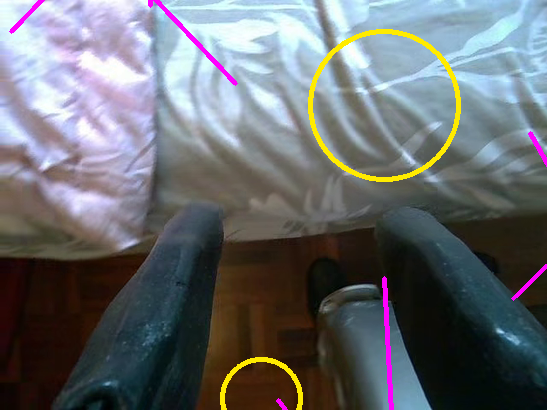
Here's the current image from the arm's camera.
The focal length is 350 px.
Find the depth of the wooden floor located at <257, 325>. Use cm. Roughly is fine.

around 68 centimeters

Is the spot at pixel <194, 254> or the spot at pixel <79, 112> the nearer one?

the spot at pixel <194, 254>

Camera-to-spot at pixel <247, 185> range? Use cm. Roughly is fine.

around 27 centimeters

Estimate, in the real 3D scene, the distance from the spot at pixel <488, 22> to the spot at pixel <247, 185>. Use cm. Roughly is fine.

around 21 centimeters

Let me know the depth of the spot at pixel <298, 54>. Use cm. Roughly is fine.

around 24 centimeters

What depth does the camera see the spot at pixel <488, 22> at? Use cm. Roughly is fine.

around 24 centimeters

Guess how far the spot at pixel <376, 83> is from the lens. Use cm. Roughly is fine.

around 24 centimeters

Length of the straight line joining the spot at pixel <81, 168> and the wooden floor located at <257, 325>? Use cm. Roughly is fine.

around 53 centimeters

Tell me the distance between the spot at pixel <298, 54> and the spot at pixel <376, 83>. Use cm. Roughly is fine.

around 6 centimeters

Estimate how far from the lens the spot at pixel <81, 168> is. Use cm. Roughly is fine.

around 23 centimeters

